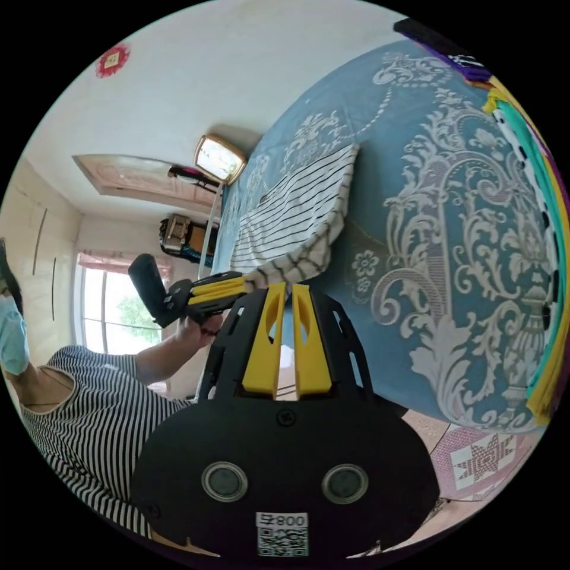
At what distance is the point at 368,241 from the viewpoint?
316mm

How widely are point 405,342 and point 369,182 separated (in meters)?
0.352

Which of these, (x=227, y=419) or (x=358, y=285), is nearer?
(x=227, y=419)

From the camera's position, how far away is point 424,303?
0.690 feet

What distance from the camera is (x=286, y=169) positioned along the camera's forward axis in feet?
2.197

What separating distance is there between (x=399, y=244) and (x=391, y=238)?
0.071ft

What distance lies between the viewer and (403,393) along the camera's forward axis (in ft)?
0.673

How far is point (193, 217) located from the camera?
3.272 metres

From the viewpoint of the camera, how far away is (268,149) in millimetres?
900

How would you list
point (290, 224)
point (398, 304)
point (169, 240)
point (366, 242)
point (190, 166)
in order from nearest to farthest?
point (398, 304), point (366, 242), point (290, 224), point (190, 166), point (169, 240)

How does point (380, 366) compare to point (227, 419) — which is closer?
point (227, 419)

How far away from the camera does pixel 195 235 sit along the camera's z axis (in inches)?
136.54

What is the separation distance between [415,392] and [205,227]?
4449 mm

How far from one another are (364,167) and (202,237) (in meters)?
4.033

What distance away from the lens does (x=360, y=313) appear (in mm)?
307

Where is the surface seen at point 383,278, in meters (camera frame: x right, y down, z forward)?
(0.179, -0.021, 0.278)

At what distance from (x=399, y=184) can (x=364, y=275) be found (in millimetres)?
211

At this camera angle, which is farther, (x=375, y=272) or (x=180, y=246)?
(x=180, y=246)

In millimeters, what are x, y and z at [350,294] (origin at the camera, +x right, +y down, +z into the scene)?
(132, 9, 336)

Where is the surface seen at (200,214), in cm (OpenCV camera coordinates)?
(-187.3, -163.5, 311.7)

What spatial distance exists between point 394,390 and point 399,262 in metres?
0.228

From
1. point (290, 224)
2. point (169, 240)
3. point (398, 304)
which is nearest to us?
point (398, 304)

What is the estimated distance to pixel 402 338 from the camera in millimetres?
229
